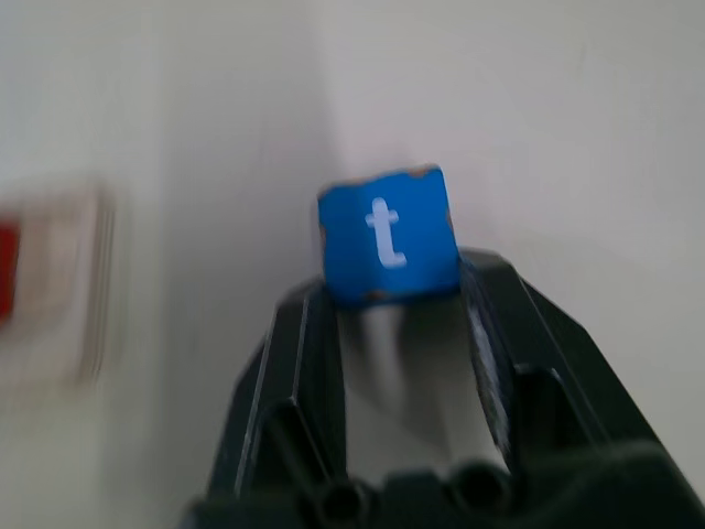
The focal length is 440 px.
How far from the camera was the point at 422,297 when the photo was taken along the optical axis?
0.319 feet

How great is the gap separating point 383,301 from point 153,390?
0.061 meters

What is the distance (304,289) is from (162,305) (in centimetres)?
4.2

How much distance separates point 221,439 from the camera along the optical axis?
0.065 m

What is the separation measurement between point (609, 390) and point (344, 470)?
4.6cm

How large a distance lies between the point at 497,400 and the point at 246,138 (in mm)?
98

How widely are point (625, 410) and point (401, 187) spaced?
6.3cm

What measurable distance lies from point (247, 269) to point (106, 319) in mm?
39

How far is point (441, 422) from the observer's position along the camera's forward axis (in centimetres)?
9.6

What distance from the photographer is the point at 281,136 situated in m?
0.126

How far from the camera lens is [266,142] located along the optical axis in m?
0.126

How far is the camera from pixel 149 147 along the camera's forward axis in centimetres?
12.9

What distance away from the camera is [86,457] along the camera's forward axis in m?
0.103

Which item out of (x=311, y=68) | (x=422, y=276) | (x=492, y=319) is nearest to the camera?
(x=492, y=319)

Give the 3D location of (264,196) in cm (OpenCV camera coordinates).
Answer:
(-2.3, -1.9, 12.0)

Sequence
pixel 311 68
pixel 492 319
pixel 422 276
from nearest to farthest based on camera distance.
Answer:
pixel 492 319 → pixel 422 276 → pixel 311 68

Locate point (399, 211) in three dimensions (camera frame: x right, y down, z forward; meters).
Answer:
(0.012, -0.012, 0.100)

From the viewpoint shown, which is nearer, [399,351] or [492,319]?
[492,319]

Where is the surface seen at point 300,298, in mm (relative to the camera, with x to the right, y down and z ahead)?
(-10, 7, 91)

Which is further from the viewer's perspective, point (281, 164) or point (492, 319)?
point (281, 164)

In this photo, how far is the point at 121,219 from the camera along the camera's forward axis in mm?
121

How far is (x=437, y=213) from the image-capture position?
3.91 inches
